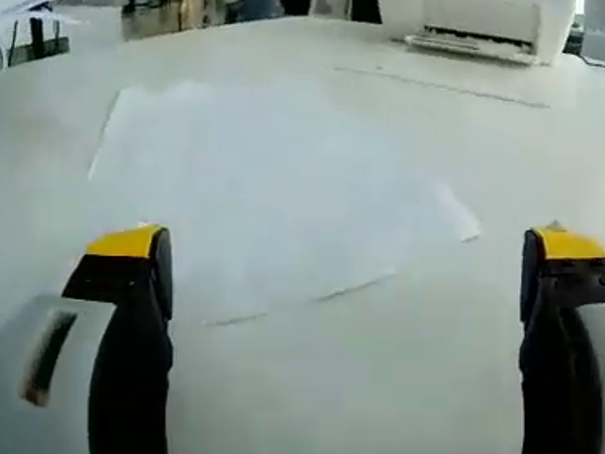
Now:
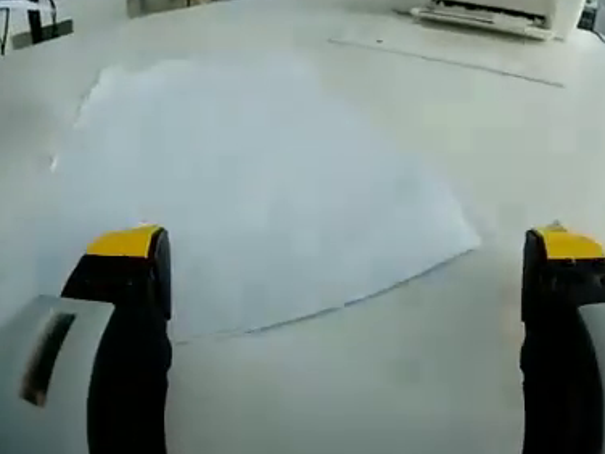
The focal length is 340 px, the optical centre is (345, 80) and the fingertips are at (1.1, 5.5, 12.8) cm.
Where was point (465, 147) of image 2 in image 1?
[460, 162]
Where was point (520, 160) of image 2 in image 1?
[514, 169]
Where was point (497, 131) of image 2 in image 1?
[492, 145]
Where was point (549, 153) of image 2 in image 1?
[539, 164]
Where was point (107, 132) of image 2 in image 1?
[128, 146]
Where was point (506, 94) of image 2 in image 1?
[497, 115]
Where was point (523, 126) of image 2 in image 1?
[515, 141]
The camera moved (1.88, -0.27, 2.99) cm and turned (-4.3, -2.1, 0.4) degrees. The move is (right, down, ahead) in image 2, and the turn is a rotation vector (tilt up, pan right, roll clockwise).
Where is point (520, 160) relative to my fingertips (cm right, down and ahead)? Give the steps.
In image 1: (514, 169)
Lens distortion: too large to triangulate
Depth by eye ~ 17.9 cm
Right of the camera ~ 10.4 cm
Down from the camera ~ 4.8 cm
From the fingertips = (right, down, depth) - fingertips = (10.4, 4.8, 17.9) - (1.1, 5.5, 12.8) = (9.3, -0.7, 5.1) cm
Is that point where the fingertips would close? no
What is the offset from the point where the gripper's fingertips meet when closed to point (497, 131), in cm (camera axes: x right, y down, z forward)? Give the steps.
In image 1: (492, 145)
Lens distortion: too large to triangulate
Depth by eye ~ 21.3 cm
Right of the camera ~ 10.4 cm
Down from the camera ~ 3.5 cm
From the fingertips = (right, down, depth) - fingertips = (10.4, 3.5, 21.3) - (1.1, 5.5, 12.8) = (9.3, -2.0, 8.5) cm
Is that point where the fingertips would close? no
